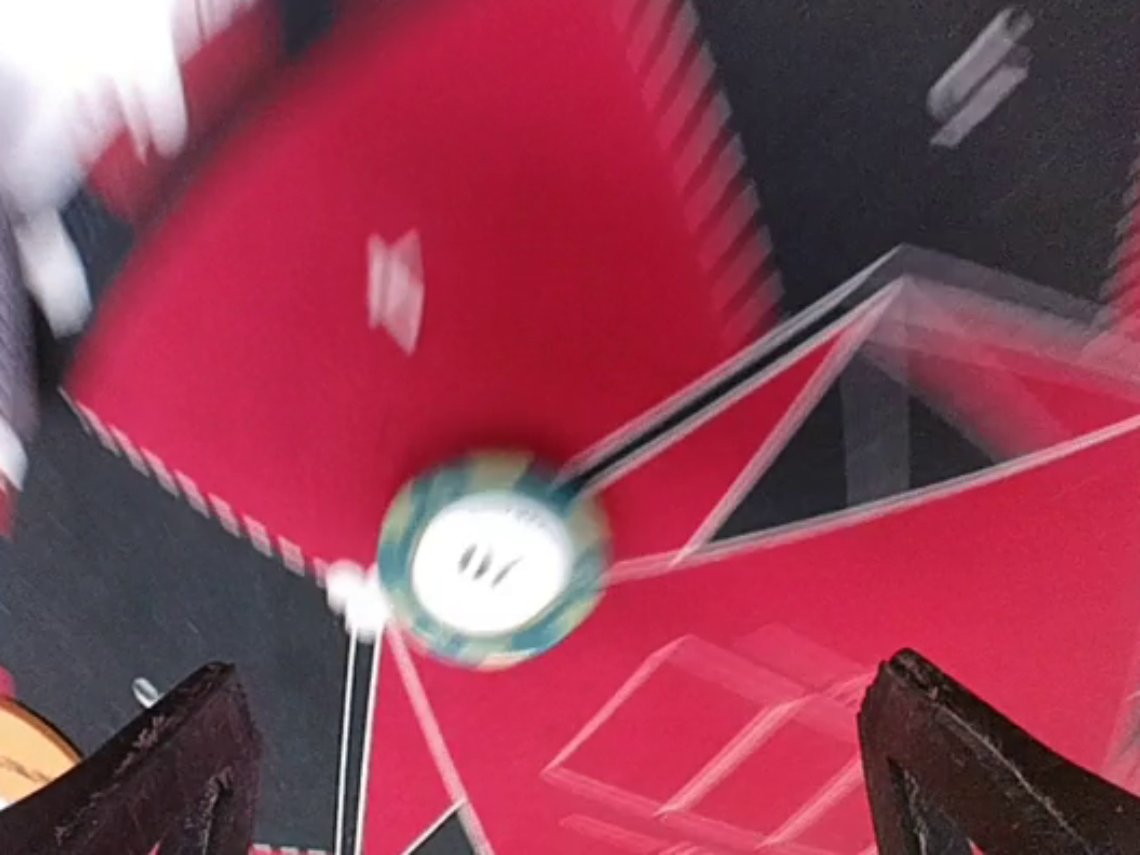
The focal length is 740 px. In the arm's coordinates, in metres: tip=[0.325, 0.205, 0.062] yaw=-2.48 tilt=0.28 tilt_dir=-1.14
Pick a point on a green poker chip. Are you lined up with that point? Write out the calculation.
Green poker chip: at (491, 551)
Where the gripper would land: (543, 578)
Offset right in the picture: about -0.009 m
Offset up in the picture: about 0.006 m
Picture right, in the arm's axes = (cos(yaw), sin(yaw)) = (cos(-2.48), sin(-2.48)) = (-0.789, -0.614)
Picture up, in the arm's axes = (-sin(yaw), cos(yaw)) = (0.614, -0.789)
Move = offset right * picture right + offset up * picture up = -0.009 * (-0.789, -0.614) + 0.006 * (0.614, -0.789) = (0.011, 0.001) m
New position = tip + move = (0.325, 0.205) + (0.011, 0.001) = (0.336, 0.206) m
Length of the move = sqrt(0.011^2 + 0.001^2) = 0.011 m
Lined up (within 0.02 m)? 0.011 < 0.02, so yes
